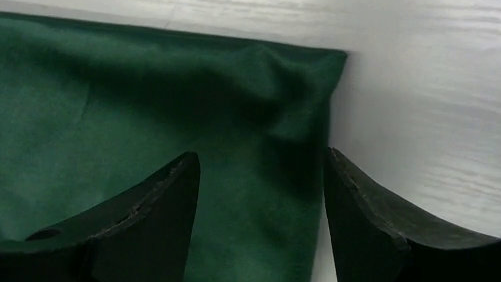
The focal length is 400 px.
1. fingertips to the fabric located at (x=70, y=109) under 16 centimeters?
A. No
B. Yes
B.
